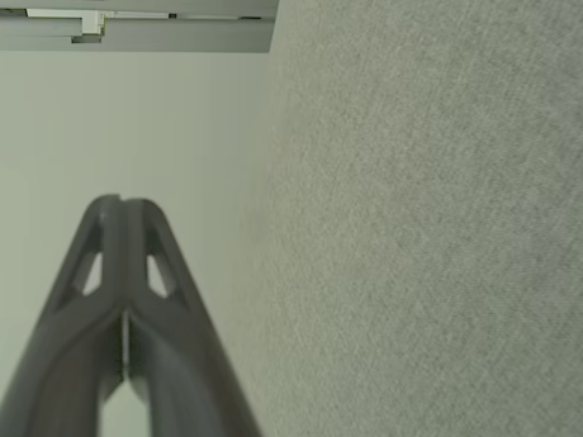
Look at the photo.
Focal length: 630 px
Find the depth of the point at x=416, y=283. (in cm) 25.9 centimetres
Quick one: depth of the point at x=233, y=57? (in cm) 53.7 centimetres
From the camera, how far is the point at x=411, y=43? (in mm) 253 millimetres
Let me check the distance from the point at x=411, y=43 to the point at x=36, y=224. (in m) 0.417 metres
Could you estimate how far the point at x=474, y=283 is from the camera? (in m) 0.228 metres
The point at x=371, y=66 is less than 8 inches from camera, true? No
